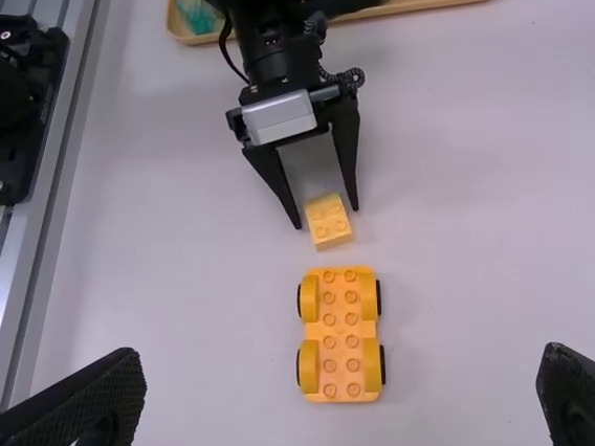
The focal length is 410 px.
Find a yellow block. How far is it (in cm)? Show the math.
Pixel: (327, 214)
Opposite edges: (320, 198), (335, 245)
Size in the image = sqrt((335 - 320)^2 + (245 - 198)^2) = 49 px
Real size ≈ 4.1 cm
Distance from the camera = focal length * real size / size in the image = 410 * 4.1 / 49 = 34.3 cm
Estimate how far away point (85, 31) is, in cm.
45.0
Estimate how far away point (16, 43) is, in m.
0.388
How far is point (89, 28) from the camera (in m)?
0.461
